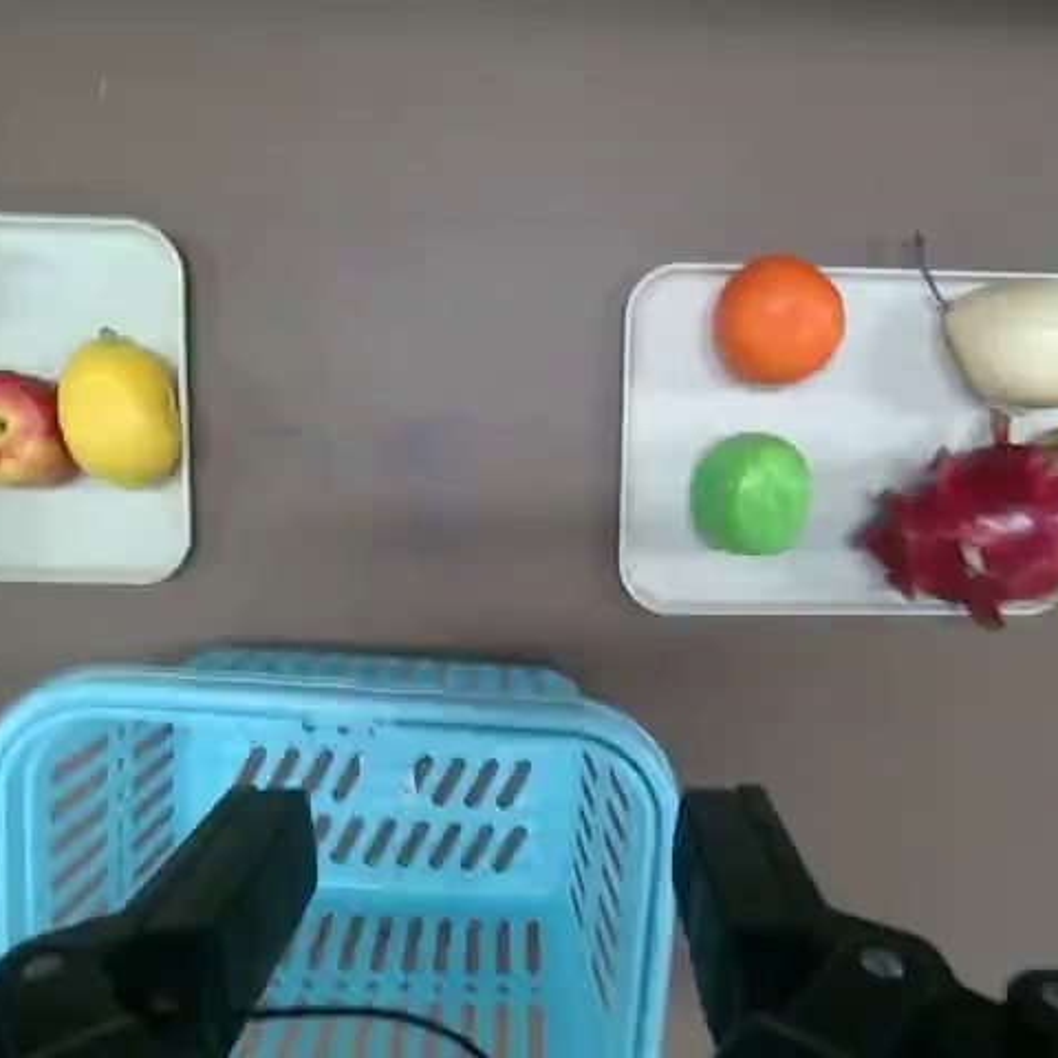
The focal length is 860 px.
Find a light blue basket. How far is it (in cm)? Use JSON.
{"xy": [497, 810], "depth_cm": 57.3}
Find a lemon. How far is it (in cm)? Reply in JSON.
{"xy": [120, 419], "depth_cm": 47.2}
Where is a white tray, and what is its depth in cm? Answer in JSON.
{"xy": [869, 419], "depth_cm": 54.9}
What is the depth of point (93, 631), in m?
0.545
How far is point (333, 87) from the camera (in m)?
0.506
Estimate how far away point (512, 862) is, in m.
0.581
